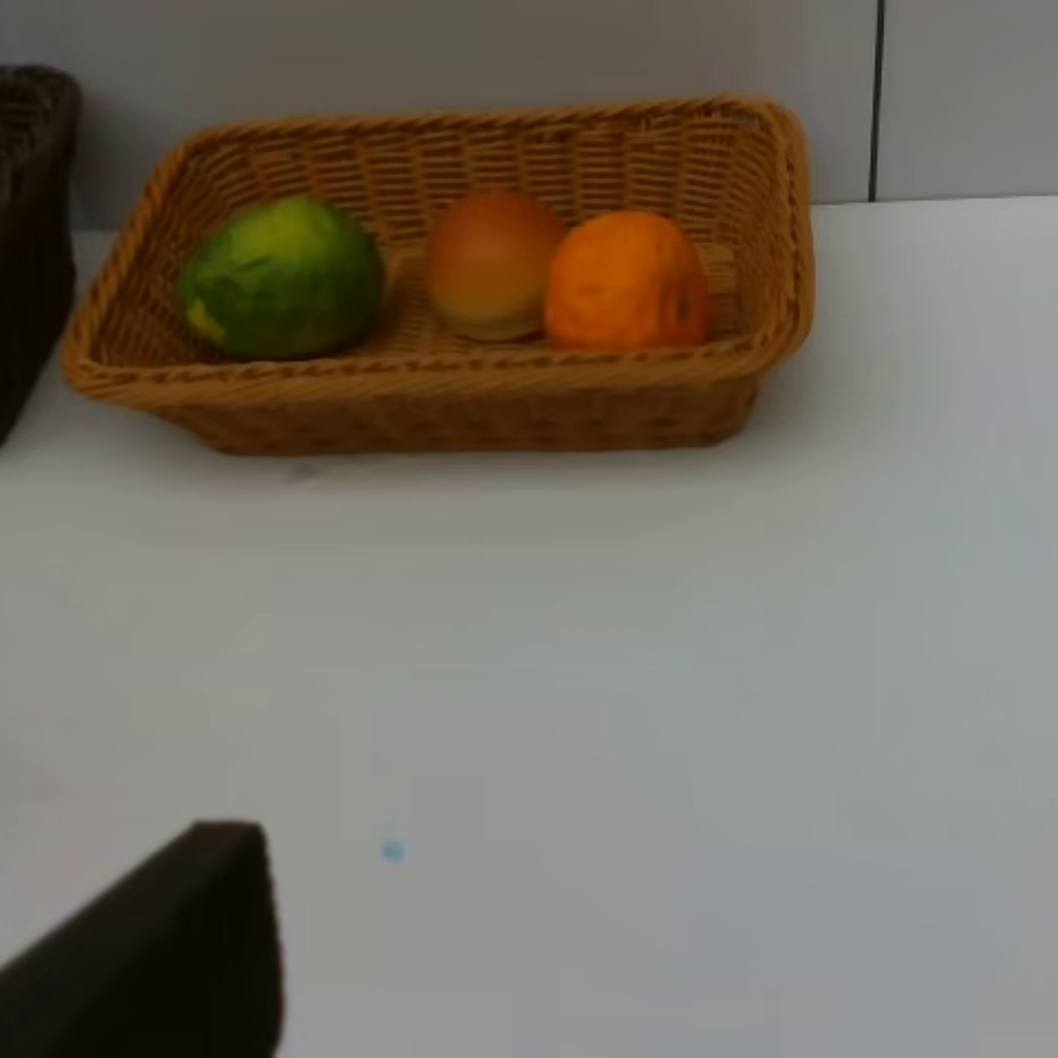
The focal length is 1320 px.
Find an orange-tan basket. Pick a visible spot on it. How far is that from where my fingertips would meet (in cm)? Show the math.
Where the fingertips would meet: at (741, 880), depth ≈ 12.0 cm
Orange-tan basket: at (452, 408), depth ≈ 54.2 cm
Ahead = object depth - fingertip depth = 54.2 - 12.0 = 42.2 cm
Right of the fingertips ≈ -10.1 cm
Down from the fingertips ≈ -8.4 cm
Straight-line distance = √(ahead² + right² + down²) = √(42.2² + (-10.1)² + (-8.4)²) = 44.2 cm
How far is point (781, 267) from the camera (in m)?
0.570
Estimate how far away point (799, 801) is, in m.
0.446
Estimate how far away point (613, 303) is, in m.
0.542
